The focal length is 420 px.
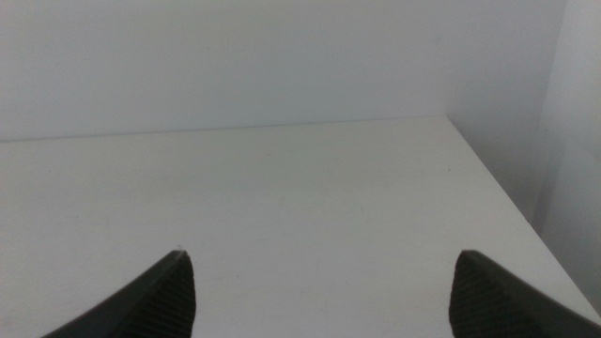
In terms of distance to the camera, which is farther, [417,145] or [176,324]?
[417,145]

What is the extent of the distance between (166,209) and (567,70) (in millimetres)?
553

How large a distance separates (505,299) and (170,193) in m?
0.443

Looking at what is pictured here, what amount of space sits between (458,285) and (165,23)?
0.562 metres

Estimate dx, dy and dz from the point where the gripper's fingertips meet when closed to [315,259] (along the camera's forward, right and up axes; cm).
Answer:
(26.1, 0.7, -5.0)

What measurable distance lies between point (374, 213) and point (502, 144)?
353 mm

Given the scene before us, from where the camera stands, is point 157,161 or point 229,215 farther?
point 157,161

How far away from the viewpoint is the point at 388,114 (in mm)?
649

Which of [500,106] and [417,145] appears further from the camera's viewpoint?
[500,106]

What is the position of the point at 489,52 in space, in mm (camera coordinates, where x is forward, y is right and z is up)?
(601, 266, 163)

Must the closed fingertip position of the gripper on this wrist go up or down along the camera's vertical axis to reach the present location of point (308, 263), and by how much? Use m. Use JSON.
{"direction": "down", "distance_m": 0.053}

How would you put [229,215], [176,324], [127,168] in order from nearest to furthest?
[176,324]
[229,215]
[127,168]

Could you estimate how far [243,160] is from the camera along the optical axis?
553mm

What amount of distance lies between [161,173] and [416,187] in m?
0.309

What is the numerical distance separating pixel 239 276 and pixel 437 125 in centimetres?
38.8

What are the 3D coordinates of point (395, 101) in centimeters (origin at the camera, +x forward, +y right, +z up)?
(63.9, 14.3, 9.9)

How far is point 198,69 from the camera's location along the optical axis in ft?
2.001

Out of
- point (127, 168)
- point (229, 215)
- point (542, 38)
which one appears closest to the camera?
point (229, 215)

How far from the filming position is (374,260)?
0.375 m

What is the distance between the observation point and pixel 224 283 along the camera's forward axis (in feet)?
1.180

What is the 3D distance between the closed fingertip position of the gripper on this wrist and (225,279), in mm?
263

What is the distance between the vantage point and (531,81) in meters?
0.623

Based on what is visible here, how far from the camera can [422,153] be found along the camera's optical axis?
1.787 ft

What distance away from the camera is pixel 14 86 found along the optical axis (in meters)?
0.619

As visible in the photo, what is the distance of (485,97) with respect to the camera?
636 mm

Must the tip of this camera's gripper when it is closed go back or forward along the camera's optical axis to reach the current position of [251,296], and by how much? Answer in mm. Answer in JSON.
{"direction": "forward", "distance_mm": 227}

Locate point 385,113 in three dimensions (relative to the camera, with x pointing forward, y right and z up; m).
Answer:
(0.648, 0.129, 0.084)
